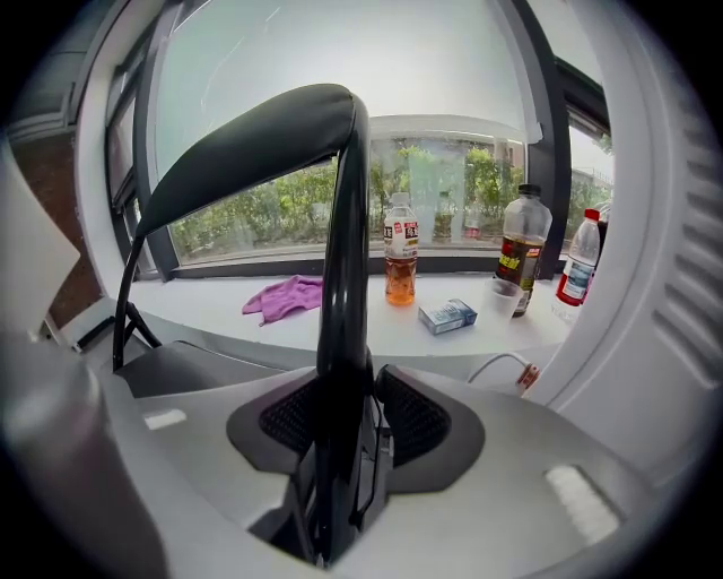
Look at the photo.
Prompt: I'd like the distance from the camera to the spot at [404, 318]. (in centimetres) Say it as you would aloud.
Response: twenty-nine centimetres

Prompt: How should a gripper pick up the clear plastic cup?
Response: Grip it gently by its sides and keep it level, since thin plastic crushes easily and it could spill.

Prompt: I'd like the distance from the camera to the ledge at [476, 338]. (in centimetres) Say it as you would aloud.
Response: twenty-three centimetres

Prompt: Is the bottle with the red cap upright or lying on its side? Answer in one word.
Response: Upright

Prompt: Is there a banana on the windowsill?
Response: No, there is no banana on the windowsill.

